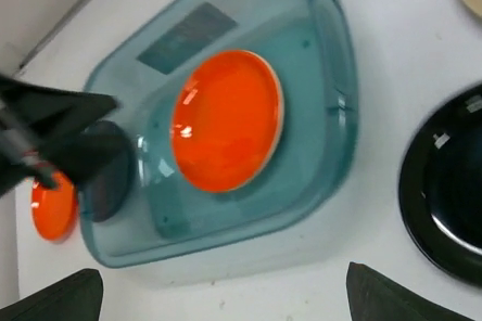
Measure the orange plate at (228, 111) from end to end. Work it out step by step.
Physical size ≈ 14.9 cm
Opposite edges: (204, 190), (250, 52)
Size in the image = √((250 - 204)² + (190 - 52)²) = 145 px
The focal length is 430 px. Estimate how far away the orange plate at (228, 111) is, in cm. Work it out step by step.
Distance from the camera = focal length × physical size / size in the image = 430 × 14.9 / 145 = 44.2 cm
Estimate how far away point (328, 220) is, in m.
0.396
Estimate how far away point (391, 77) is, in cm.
36.2
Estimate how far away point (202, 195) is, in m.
0.504
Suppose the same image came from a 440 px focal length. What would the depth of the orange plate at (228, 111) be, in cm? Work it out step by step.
Distance from the camera = focal length × physical size / size in the image = 440 × 14.9 / 145 = 45.2 cm
